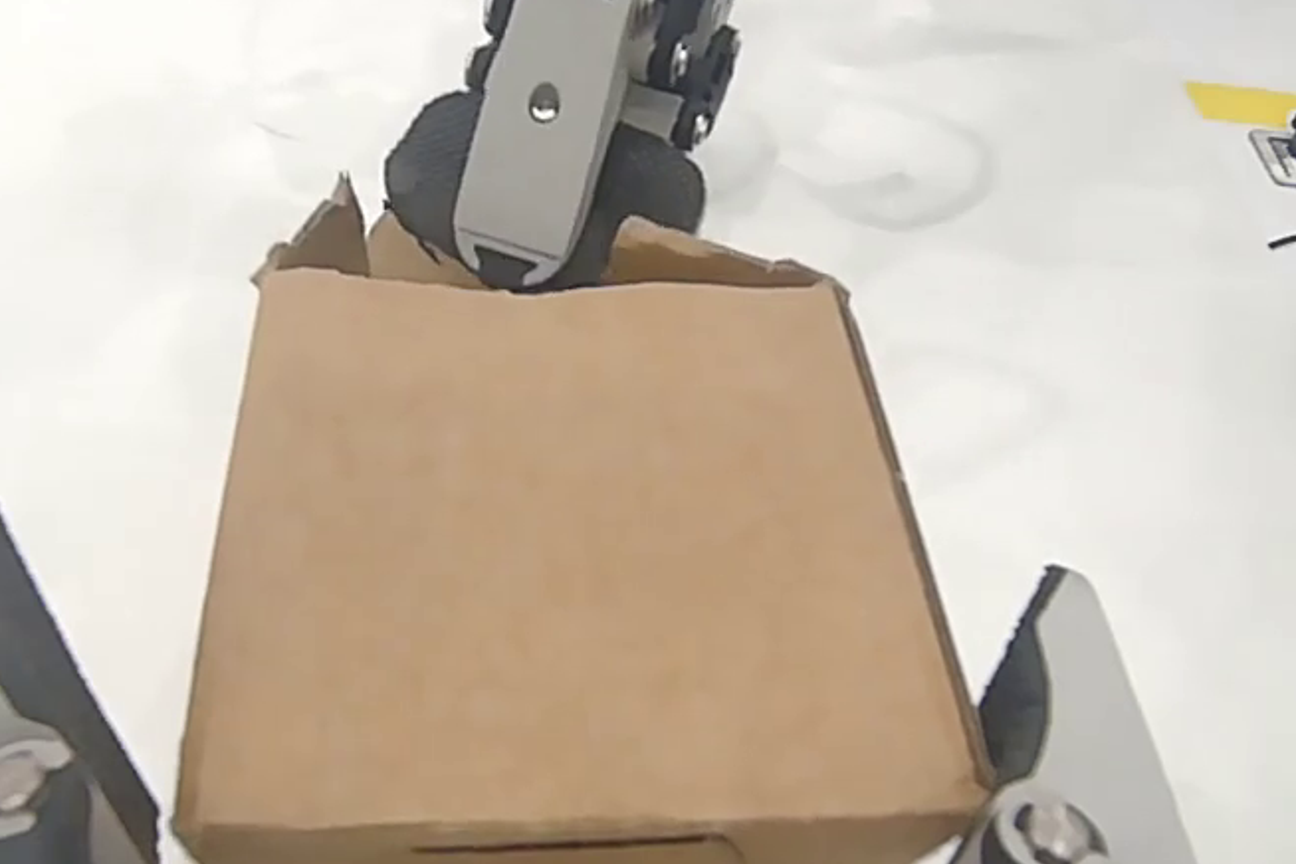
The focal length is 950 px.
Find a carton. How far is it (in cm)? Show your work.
Position in the image: (551, 577)
Edges: (211, 572), (957, 656)
Apparent span = sqrt((957 - 211)**2 + (656 - 572)**2) = 751 px
Physical span ~ 8.0 cm
Distance = focal length * physical span / apparent span = 950 * 8.0 / 751 = 10.1 cm
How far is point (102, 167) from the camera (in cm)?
27.3
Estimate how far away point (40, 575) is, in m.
0.196
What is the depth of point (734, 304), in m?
0.132
